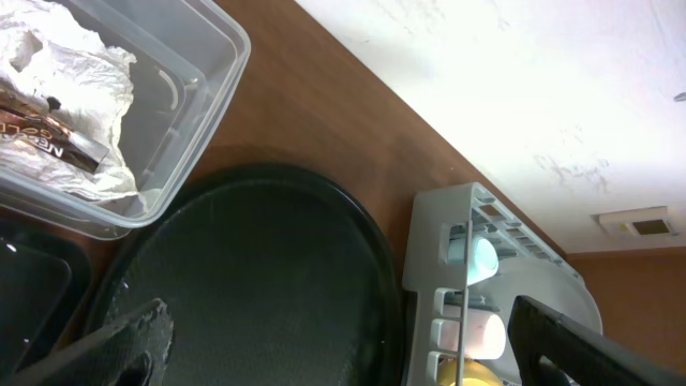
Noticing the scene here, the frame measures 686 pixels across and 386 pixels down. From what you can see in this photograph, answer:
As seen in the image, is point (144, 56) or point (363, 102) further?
point (363, 102)

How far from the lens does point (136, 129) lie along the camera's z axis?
315 millimetres

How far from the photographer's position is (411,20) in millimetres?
481

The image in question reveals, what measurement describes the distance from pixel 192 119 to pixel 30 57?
0.410 feet

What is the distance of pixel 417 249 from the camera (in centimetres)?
53.4

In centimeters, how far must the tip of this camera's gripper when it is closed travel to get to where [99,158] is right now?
25.8

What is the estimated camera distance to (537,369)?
0.083 metres

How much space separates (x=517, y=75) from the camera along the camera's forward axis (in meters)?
0.524

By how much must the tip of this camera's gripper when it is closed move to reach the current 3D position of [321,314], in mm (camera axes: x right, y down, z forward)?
(-25, 109, 317)

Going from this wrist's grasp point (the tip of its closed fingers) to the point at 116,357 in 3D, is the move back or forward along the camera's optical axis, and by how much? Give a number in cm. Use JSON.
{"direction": "back", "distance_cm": 2.3}

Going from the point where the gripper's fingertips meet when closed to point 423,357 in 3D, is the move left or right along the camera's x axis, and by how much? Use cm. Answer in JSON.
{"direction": "right", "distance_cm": 10.4}

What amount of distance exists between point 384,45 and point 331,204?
0.264 meters

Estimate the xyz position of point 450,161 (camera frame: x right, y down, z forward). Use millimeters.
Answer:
(214, -65, 694)

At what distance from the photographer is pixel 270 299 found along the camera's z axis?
37.4 cm

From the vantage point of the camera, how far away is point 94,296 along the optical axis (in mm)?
268

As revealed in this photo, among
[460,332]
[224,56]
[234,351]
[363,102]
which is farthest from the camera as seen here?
[363,102]

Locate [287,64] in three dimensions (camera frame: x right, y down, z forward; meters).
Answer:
(-0.073, -0.171, 0.460)

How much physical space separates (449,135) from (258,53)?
409 mm

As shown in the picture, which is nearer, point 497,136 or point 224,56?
point 224,56

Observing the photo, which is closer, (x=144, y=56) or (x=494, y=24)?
(x=144, y=56)

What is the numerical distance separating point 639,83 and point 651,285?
2.262 ft

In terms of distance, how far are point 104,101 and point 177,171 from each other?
0.316 ft

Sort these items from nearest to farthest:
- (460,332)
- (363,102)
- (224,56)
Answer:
1. (224,56)
2. (460,332)
3. (363,102)

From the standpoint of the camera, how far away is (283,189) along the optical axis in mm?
410

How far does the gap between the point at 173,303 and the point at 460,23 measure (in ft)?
1.577

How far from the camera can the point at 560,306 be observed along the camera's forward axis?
20.44 inches

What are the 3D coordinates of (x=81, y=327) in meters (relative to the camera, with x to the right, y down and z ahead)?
(-0.199, 0.102, 0.262)
